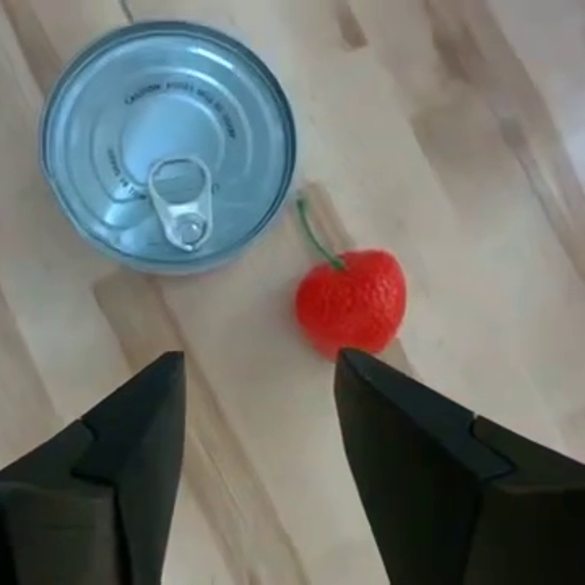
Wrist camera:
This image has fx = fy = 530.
[request] Measure the width of the blue-lidded can located at (168, 129) from the image. (in mm)
[reply] 83 mm
[request] I'd like the distance from the camera to the blue-lidded can located at (168, 129). (in mm)
[reply] 178 mm
[request] Could you tell me how far apart the red toy strawberry located at (351, 291) and the blue-lidded can located at (168, 129) really are in mm?
[reply] 83 mm
